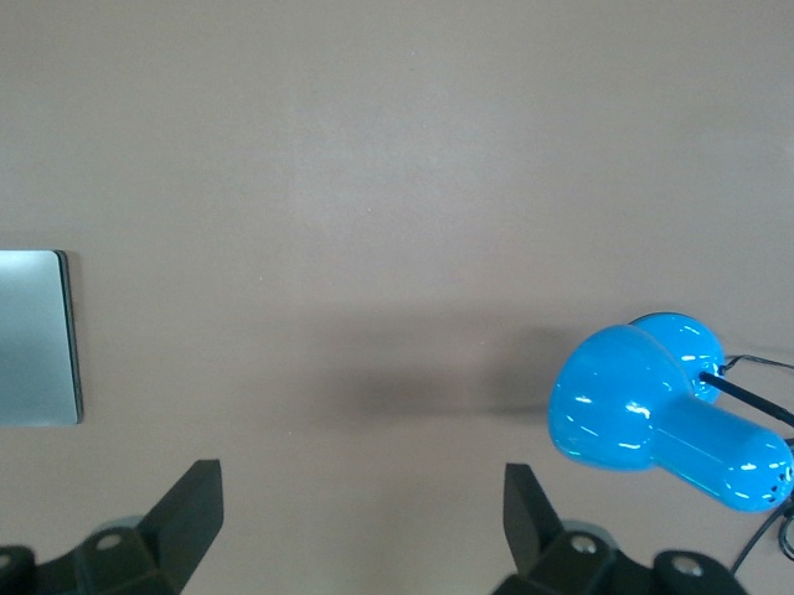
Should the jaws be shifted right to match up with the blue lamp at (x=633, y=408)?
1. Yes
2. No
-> 1
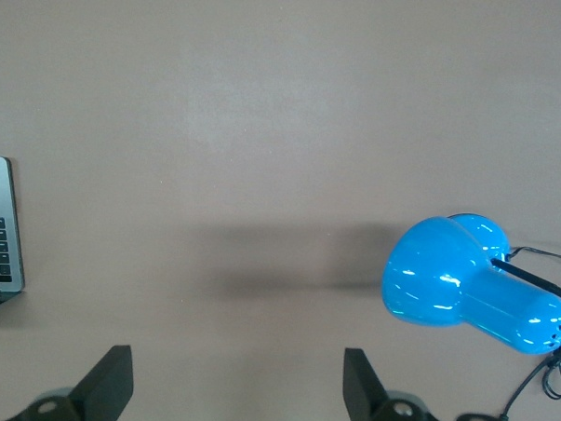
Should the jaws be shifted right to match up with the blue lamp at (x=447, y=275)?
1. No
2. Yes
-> 2
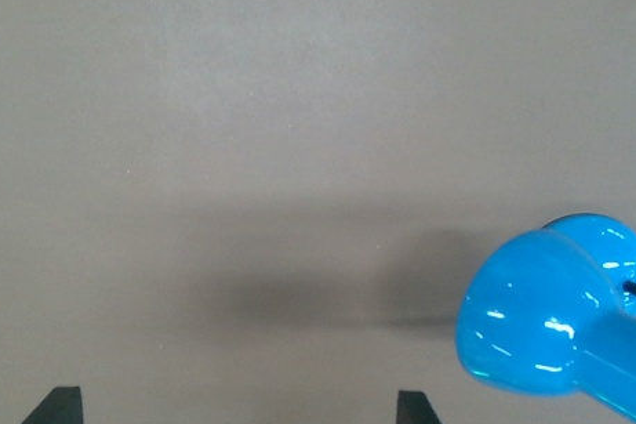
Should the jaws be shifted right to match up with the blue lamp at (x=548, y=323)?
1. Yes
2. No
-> 1
